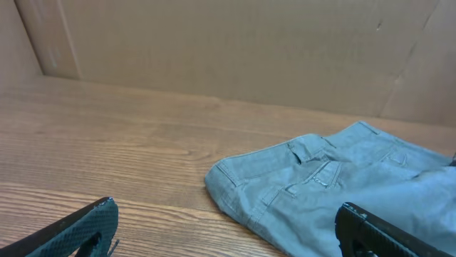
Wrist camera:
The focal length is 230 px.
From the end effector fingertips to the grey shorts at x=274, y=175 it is 0.262 meters.
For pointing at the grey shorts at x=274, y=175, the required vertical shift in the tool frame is down.
